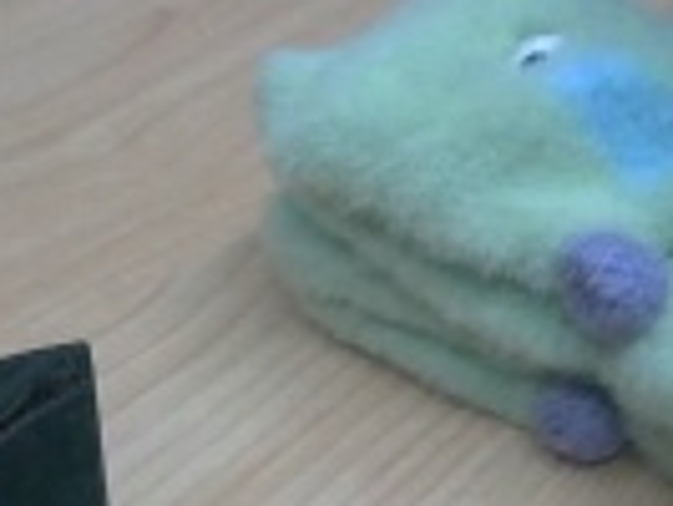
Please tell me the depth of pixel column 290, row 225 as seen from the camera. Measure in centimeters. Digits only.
19.5
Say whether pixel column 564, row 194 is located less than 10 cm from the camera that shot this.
No
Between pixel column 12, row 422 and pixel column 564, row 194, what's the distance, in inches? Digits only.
4.1
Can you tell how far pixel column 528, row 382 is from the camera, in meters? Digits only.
0.175
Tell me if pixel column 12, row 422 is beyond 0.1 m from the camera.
No
